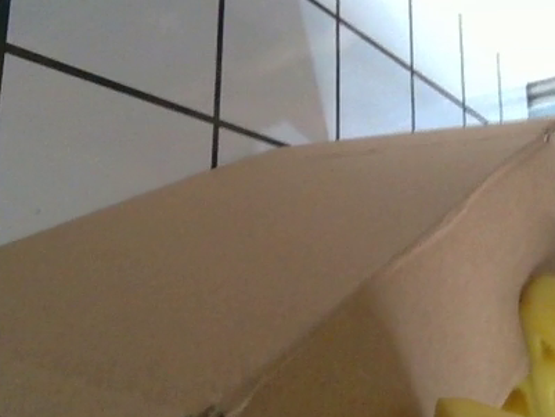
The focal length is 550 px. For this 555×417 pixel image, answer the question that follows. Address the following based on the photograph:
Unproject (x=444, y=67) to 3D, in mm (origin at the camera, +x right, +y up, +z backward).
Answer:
(151, 127, -484)

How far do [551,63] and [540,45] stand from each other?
2.03 inches

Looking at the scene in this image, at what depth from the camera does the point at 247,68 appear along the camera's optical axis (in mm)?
293

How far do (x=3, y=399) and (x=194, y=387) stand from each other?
2.8 centimetres

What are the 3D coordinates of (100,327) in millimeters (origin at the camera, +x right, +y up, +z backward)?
(-31, -21, -97)

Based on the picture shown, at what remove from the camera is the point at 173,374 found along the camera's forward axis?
76mm

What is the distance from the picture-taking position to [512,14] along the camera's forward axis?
52.6 centimetres

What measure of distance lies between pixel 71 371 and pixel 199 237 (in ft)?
0.213

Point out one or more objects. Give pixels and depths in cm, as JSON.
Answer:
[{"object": "paper box", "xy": [295, 302], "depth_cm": 9.1}]

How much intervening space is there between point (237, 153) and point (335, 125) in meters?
0.091

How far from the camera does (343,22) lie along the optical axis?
0.367 metres

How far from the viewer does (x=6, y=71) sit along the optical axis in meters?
0.201

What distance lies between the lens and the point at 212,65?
0.274 meters

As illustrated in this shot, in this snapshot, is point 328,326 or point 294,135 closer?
point 328,326

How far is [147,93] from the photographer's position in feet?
0.803

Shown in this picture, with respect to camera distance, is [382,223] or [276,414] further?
[382,223]

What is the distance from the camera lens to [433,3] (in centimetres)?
48.0

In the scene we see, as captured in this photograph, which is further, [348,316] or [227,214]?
[227,214]
